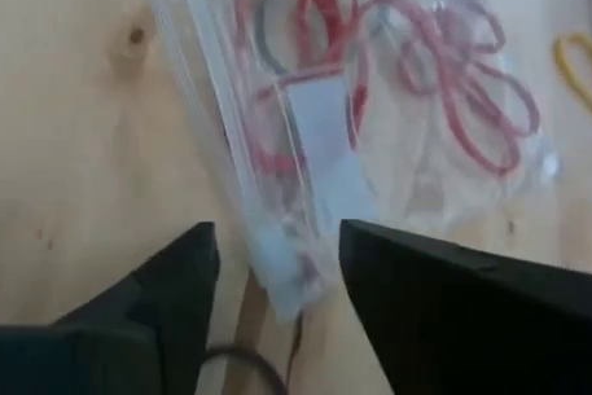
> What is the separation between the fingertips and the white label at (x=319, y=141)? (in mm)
37 millimeters.
